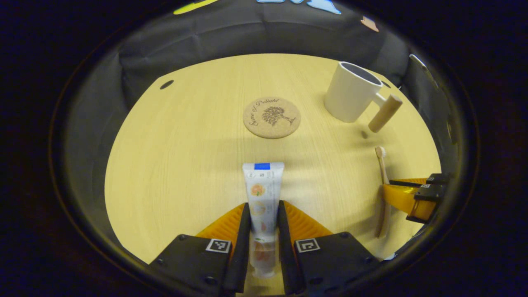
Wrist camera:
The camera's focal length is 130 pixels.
More than 20 centimetres wide: is that true of the round cork coaster @ (272, 114)? Answer: No
camera to the cup @ (354, 88) distance pls
Measure in centimetres. Just the number. Answer: 14.4
what is distance of the round cork coaster @ (272, 114) to the camera
Measure in centimetres. Just the number. Answer: 21.9
I'd like the distance from the camera to the toothpaste @ (262, 173). Measure in centimetres. Just the number. Answer: 10.7
